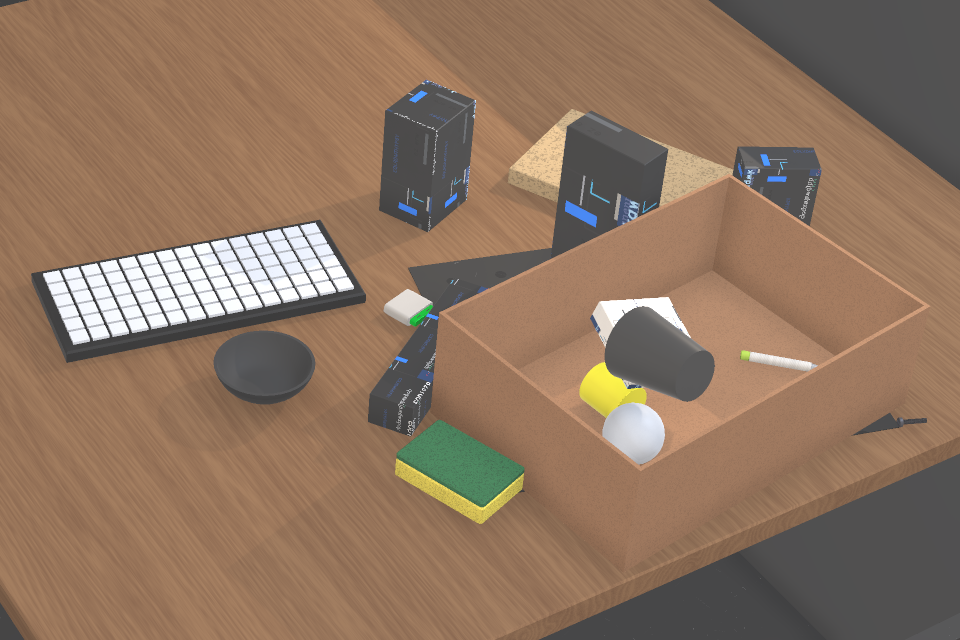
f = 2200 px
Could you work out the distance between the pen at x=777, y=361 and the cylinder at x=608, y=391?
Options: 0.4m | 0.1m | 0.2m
0.2m
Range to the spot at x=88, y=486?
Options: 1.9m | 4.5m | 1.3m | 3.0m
1.9m
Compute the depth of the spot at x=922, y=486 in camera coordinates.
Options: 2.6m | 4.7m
2.6m
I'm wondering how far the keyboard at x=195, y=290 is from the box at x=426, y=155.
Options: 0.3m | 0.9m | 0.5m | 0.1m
0.3m
